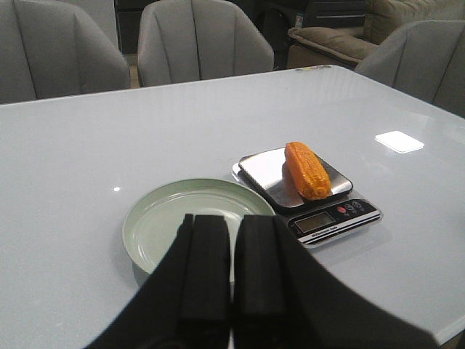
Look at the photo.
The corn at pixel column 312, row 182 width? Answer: 4.6 cm
